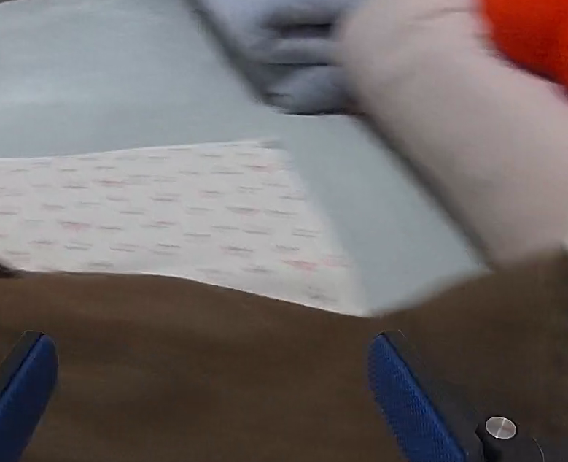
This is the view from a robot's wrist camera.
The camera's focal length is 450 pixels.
The surface at [188, 138] closer than 22 cm to the lens? (Y/N)
Answer: N
how far away is the surface at [443, 341] from the camera in this shot
Use cm.
Answer: 21.9
Tell me by how much the surface at [22, 28] is farther from the camera than the surface at [335, 176]. Use cm.
Answer: 29.4
In three-dimensional space, how far apart are the surface at [270, 129] and the surface at [371, 73]? Use cm.
Answer: 15.0
Estimate how far from the lens the surface at [270, 129] is. Use cm.
Answer: 57.1
